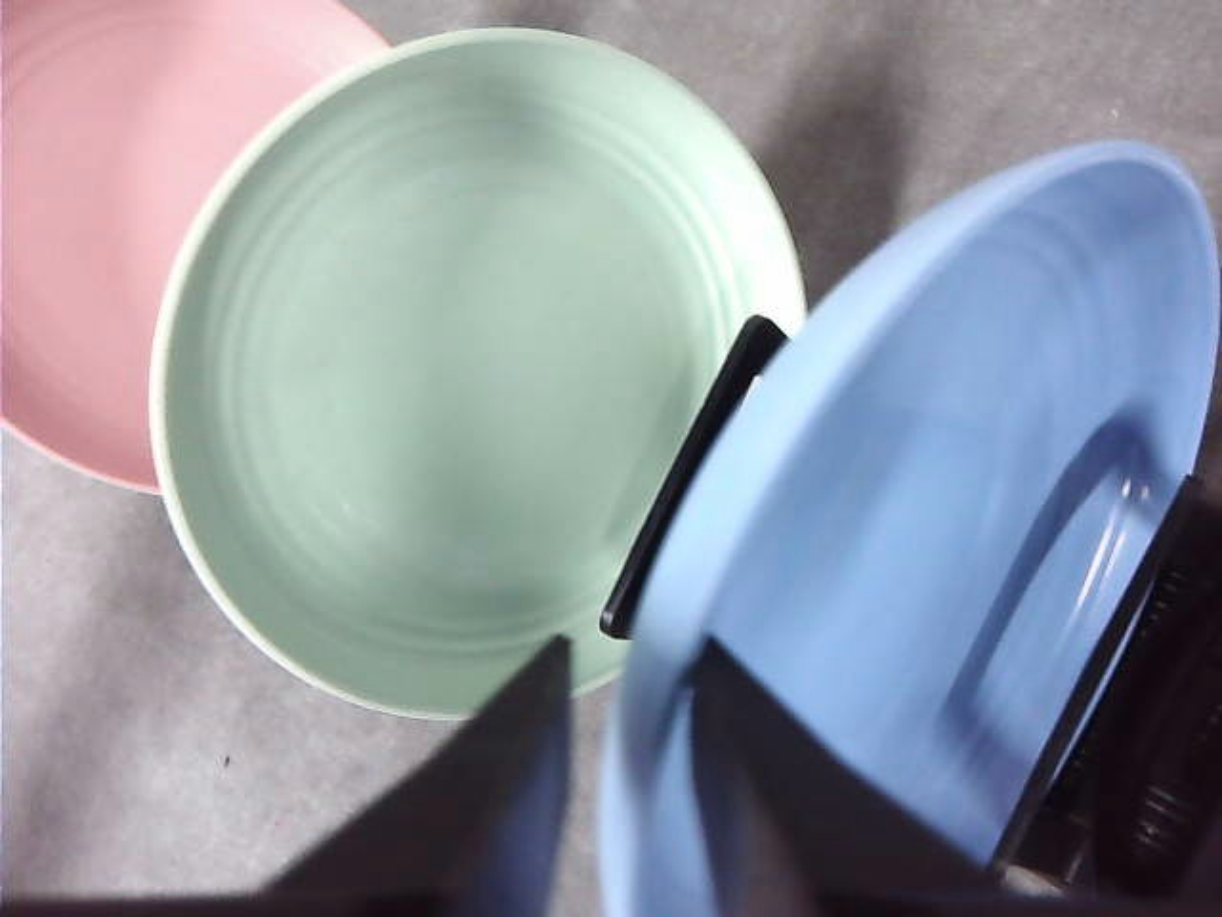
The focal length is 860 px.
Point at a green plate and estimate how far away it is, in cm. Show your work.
Position in the image: (461, 295)
Edge pixels: (289, 668), (613, 50)
Size in the image = sqrt((613 - 289)^2 + (668 - 50)^2) = 698 px
Actual size ≈ 19.1 cm
Distance from the camera = focal length * actual size / size in the image = 860 * 19.1 / 698 = 23.5 cm
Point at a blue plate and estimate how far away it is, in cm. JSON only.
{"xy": [919, 520], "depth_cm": 19.0}
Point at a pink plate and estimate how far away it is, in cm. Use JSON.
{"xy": [134, 96], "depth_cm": 31.8}
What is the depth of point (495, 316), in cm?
26.8
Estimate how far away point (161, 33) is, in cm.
31.2
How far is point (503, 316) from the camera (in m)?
0.269
